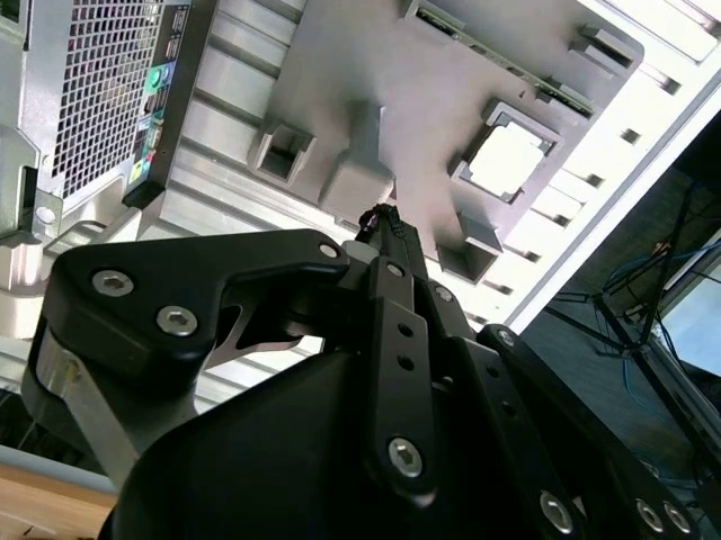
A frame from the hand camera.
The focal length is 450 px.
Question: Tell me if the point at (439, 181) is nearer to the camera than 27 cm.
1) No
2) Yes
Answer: 1

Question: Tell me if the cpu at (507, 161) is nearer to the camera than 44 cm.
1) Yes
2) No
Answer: 1

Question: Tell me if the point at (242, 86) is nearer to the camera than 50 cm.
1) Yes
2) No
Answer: 1

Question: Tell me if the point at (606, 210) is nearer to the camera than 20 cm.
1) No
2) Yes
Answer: 1

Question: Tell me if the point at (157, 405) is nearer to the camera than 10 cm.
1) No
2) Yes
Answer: 2

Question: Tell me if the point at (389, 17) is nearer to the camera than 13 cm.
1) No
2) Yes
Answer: 1

